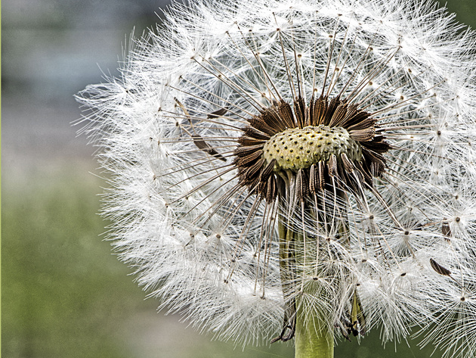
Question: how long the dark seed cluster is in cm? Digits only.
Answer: 1.4

